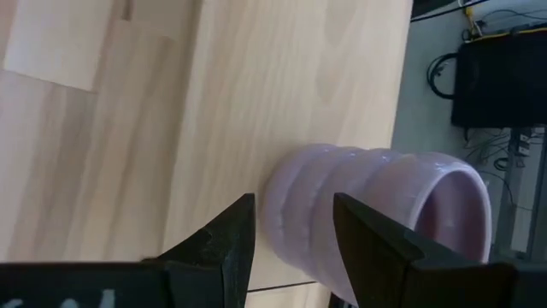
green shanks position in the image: can't see any green shanks
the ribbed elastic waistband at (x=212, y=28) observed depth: not in the image
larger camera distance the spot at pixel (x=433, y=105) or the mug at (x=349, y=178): the spot at pixel (x=433, y=105)
